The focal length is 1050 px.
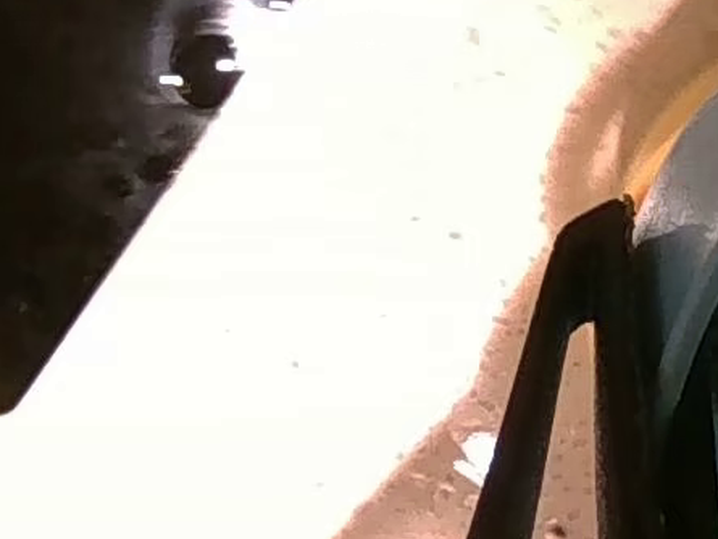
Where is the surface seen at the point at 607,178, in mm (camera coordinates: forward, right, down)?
(261, 64, -23)

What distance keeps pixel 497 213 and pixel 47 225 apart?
11.2 centimetres

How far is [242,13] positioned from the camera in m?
0.24

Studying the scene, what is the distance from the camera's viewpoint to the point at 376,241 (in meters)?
0.28

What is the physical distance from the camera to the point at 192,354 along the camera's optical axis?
298 mm

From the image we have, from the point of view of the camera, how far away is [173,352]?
0.976ft

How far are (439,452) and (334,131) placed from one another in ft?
0.34

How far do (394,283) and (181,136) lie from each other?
66 millimetres

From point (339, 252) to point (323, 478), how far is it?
0.08 metres

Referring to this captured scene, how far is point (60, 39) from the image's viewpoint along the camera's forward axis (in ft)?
0.82

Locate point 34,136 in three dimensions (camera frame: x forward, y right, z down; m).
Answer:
(0.262, -0.074, -0.031)

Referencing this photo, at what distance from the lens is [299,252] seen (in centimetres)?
27.9

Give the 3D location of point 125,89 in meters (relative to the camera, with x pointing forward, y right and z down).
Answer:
(0.255, -0.052, -0.041)

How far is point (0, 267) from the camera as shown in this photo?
0.28m

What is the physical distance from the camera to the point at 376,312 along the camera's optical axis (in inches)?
11.28

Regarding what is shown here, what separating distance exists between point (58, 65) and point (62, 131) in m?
0.02

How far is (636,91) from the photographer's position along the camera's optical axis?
0.25 metres

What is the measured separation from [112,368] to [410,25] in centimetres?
12.8
